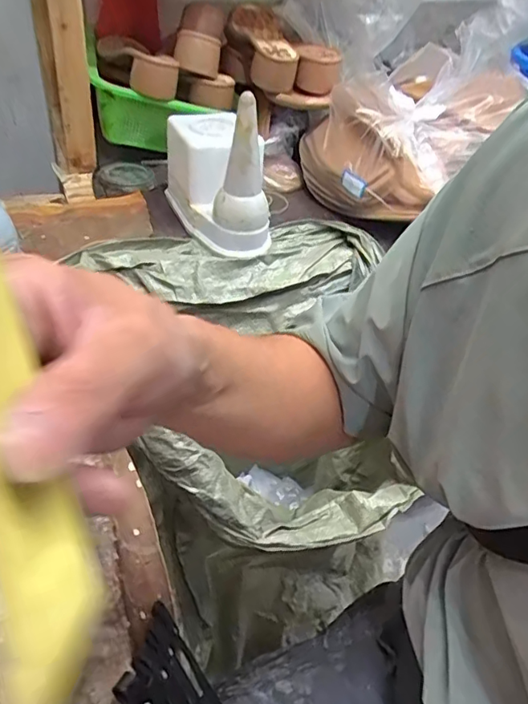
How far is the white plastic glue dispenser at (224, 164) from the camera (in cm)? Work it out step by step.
Opposite edges: (244, 91), (257, 256)
True span ≈ 21.1 cm
Apparent span = √((257 − 244)² + (256 − 91)²) = 166 px
Focal length ≈ 540 px
Depth = focal length × true span ÷ apparent span = 540 × 21.1 ÷ 166 = 68.6 cm
